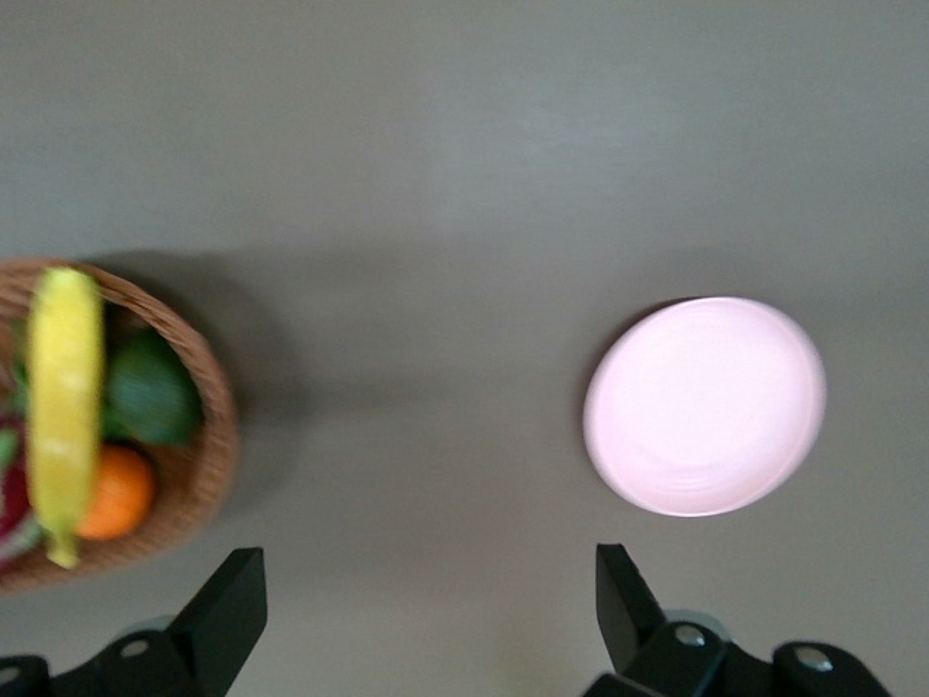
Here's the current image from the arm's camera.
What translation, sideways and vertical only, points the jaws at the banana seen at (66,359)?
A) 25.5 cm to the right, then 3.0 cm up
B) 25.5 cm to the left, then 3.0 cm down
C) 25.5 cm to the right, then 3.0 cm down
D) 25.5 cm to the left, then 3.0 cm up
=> D
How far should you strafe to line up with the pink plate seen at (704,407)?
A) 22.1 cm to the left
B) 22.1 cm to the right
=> B
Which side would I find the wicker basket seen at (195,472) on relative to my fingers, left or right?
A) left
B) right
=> A
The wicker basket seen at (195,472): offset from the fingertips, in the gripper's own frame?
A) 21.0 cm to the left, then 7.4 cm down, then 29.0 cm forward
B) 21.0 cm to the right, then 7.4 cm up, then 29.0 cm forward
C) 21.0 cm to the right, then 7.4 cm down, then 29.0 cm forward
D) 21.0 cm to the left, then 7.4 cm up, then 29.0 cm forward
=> A
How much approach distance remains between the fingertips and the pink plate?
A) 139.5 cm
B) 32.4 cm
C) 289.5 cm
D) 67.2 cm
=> B
